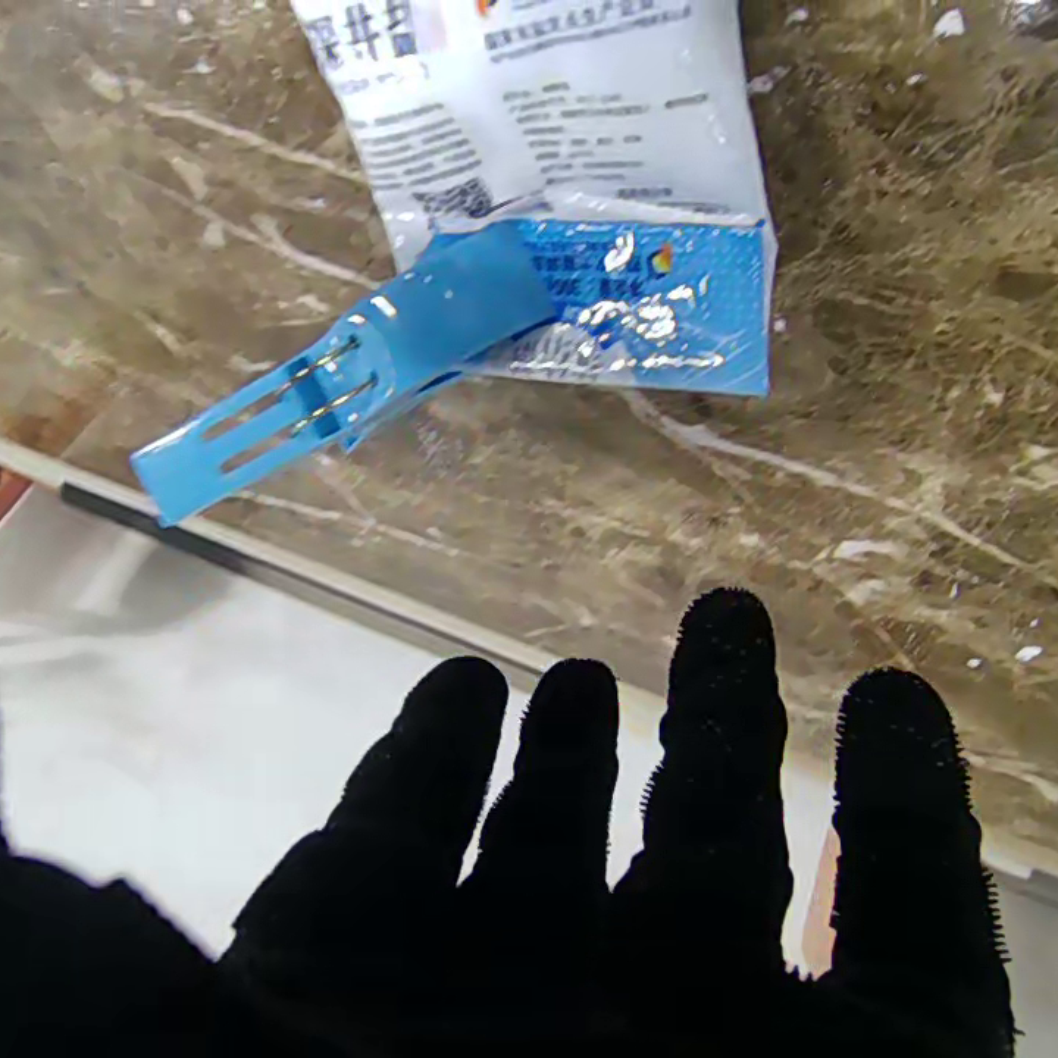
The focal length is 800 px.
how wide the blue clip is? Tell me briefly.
The estimated width of the blue clip is 0.030m.

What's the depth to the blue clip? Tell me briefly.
The camera depth at the blue clip is 0.211m.

